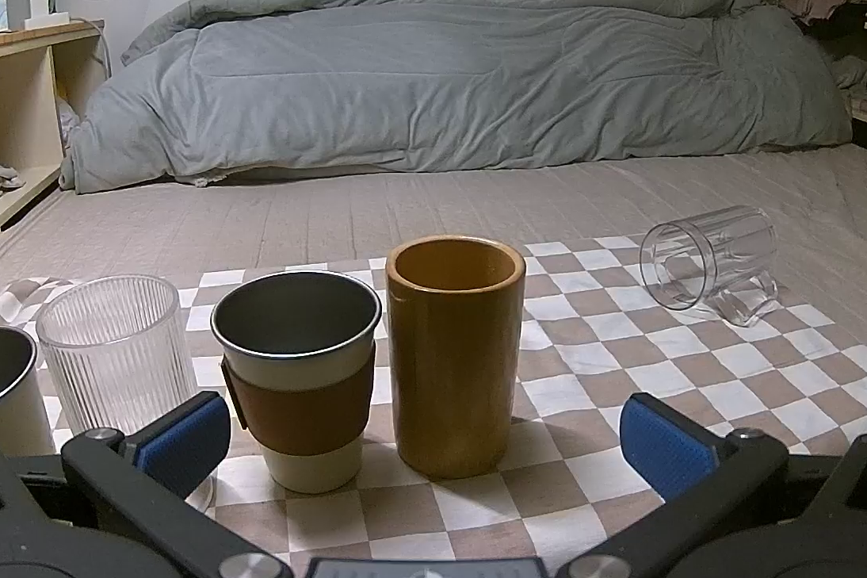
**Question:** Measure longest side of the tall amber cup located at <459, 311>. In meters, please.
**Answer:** Roughly 0.134 meters.

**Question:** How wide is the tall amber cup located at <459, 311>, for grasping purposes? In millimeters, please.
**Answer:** Roughly 64 millimeters.

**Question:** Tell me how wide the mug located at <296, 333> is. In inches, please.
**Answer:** Roughly 2.9 inches.

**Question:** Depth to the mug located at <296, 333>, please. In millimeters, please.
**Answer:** Roughly 313 millimeters.

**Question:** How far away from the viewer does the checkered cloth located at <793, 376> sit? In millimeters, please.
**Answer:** Roughly 379 millimeters.

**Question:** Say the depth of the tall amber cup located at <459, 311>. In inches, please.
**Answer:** Roughly 10.8 inches.

